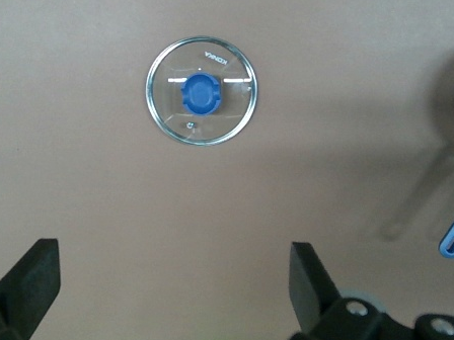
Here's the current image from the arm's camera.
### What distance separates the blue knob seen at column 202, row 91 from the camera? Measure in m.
Around 0.573m.

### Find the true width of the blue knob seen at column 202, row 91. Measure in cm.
Around 5.5cm.

